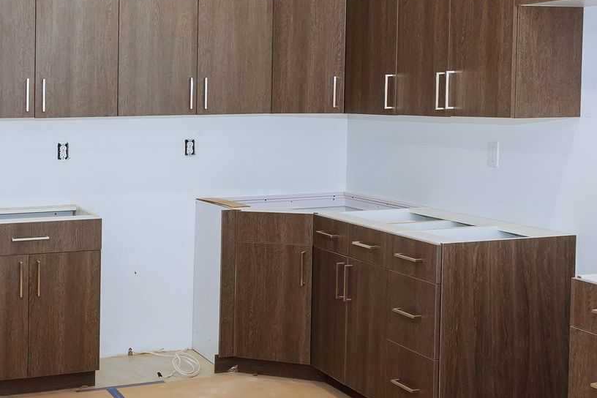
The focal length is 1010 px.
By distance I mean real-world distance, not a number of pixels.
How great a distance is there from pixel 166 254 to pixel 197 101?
93cm

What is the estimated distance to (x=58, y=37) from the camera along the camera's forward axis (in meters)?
5.08

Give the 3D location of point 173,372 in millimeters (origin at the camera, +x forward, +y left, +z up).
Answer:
(5387, 641, -890)

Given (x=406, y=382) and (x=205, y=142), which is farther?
(x=205, y=142)

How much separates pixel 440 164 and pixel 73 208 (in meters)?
1.95

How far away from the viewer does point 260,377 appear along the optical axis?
5310 mm

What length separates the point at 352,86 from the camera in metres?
5.26

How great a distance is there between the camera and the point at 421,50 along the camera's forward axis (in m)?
4.60

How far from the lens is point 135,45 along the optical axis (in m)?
5.22

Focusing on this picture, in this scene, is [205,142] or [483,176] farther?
[205,142]

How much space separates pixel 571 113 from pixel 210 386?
2255 mm

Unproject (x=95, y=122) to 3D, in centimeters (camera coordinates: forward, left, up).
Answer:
(552, 109, 42)

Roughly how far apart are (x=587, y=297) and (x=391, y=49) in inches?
79.3

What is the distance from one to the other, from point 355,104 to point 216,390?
1.59 metres

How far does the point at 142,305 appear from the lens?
573 cm

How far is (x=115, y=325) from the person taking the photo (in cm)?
569

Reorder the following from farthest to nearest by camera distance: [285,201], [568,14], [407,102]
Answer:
[285,201] > [407,102] > [568,14]

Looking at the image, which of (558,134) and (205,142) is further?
(205,142)

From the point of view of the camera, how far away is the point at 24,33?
16.5 ft

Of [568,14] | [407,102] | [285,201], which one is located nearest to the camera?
[568,14]

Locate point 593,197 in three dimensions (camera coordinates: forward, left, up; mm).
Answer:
(4050, -1192, 4)

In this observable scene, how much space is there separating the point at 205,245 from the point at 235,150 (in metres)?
0.59

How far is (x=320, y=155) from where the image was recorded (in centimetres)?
597
